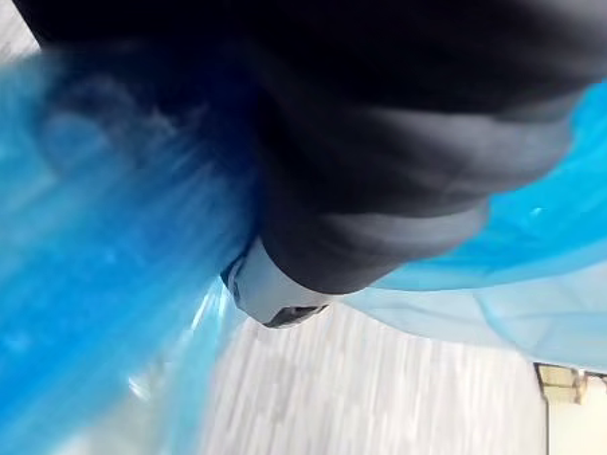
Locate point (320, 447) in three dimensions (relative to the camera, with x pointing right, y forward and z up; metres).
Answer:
(0.051, 1.247, -0.692)

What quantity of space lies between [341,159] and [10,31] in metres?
0.722

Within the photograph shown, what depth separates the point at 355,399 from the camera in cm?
146.8

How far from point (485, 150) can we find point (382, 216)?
29 millimetres

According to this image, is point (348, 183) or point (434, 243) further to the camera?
point (434, 243)

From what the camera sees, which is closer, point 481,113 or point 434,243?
point 481,113

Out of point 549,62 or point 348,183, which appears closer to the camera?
point 549,62

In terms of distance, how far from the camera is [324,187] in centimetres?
9.8

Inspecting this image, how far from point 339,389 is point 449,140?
56.08 inches

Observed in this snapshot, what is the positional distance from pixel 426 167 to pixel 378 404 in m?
1.736

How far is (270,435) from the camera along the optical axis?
104.5 cm

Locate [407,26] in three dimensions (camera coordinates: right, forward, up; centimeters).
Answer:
(1.5, 6.4, 3.0)

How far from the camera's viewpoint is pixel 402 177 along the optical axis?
84 mm

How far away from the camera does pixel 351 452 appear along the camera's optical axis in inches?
55.68

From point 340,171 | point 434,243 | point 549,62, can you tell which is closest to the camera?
point 549,62

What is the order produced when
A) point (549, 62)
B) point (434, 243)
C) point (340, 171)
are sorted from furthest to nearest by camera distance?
1. point (434, 243)
2. point (340, 171)
3. point (549, 62)

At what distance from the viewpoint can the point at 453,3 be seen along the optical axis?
60 millimetres

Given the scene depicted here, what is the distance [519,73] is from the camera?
0.227ft

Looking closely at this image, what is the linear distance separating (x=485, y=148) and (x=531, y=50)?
1.8 cm

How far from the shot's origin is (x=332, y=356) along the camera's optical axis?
1.359 metres

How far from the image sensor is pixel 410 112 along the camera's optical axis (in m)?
0.074

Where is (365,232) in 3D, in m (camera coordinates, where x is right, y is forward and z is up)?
(0.016, 0.107, -0.002)

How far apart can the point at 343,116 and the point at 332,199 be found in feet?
0.083
